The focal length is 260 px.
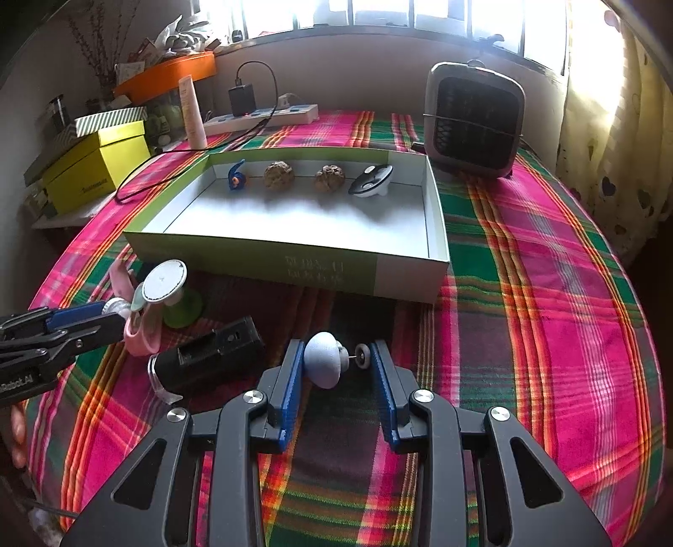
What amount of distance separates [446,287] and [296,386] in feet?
0.373

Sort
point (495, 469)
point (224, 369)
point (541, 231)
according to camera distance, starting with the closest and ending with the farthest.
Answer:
point (495, 469) < point (224, 369) < point (541, 231)

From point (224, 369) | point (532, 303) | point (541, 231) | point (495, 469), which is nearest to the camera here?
point (495, 469)

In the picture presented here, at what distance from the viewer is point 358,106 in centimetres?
51.0

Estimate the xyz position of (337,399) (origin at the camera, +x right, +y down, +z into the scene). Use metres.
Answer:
(0.002, 0.057, 0.116)

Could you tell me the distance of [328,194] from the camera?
22.9cm

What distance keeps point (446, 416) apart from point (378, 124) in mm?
464

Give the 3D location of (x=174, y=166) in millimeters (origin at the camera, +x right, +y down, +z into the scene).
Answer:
(-264, -192, 337)

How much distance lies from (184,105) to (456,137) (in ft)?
1.385

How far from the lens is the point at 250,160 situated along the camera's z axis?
24.9 cm

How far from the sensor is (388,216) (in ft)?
0.668

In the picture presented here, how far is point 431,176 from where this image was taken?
0.610 feet

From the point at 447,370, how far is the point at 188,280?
0.597 feet

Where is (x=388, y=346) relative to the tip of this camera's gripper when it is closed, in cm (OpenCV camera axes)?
(2.8, -0.2, 0.4)

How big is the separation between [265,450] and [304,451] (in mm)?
44

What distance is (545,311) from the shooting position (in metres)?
0.137

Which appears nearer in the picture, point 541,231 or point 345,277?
point 345,277

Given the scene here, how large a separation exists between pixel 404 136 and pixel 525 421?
39.8cm

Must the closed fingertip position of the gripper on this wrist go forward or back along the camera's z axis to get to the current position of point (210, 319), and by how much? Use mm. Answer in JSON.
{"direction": "forward", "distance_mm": 20}

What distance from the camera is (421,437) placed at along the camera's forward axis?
6.4 centimetres

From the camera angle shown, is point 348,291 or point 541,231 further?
point 541,231

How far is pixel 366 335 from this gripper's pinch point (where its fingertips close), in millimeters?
20

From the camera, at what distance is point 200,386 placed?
0.362 ft

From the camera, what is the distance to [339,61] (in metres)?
0.438

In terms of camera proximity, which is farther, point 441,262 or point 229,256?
point 229,256

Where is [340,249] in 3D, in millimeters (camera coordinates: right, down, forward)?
(3, -16, 128)

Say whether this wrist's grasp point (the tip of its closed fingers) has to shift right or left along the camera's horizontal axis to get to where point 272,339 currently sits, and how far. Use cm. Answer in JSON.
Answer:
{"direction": "left", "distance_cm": 3.6}
